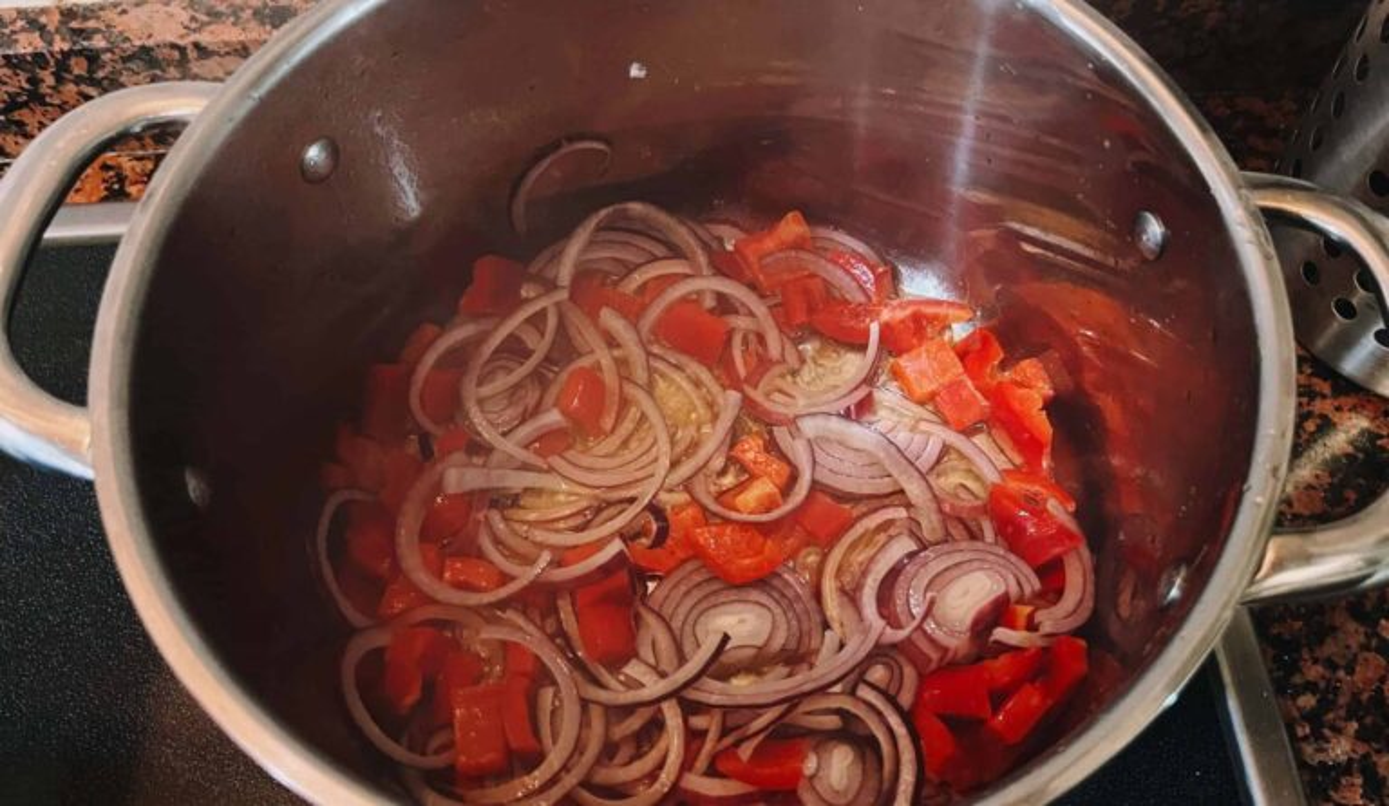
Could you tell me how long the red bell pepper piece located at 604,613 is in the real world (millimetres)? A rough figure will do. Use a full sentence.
A ruler laid along the red bell pepper piece located at 604,613 would read about 32 mm.

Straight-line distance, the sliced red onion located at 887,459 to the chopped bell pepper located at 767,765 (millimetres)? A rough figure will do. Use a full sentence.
The 3D distance between the sliced red onion located at 887,459 and the chopped bell pepper located at 767,765 comes to 100 mm.

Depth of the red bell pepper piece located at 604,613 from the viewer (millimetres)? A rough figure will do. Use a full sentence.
In this image, the depth of the red bell pepper piece located at 604,613 is roughly 457 mm.

